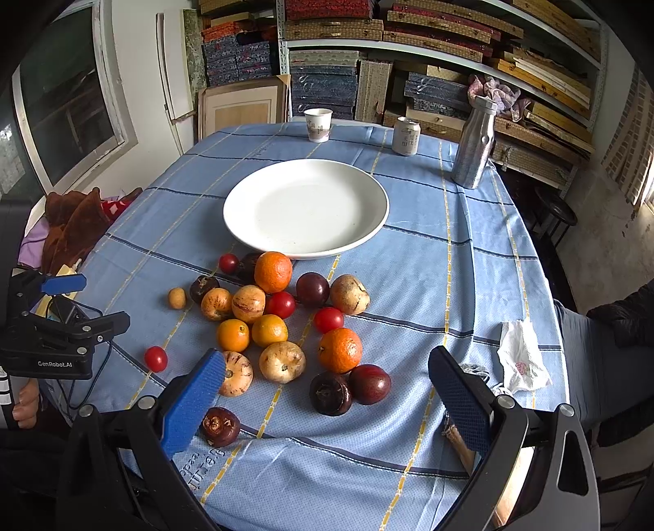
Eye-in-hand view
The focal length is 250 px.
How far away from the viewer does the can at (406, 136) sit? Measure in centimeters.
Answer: roughly 50.9 cm
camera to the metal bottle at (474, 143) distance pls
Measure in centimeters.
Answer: roughly 40.0 cm
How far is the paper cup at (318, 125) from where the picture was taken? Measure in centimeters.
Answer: roughly 55.2 cm
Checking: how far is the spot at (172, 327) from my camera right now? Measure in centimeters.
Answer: roughly 27.5 cm
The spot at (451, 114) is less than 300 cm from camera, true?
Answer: yes
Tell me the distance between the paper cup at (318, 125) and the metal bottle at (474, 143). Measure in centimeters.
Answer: roughly 37.7 cm
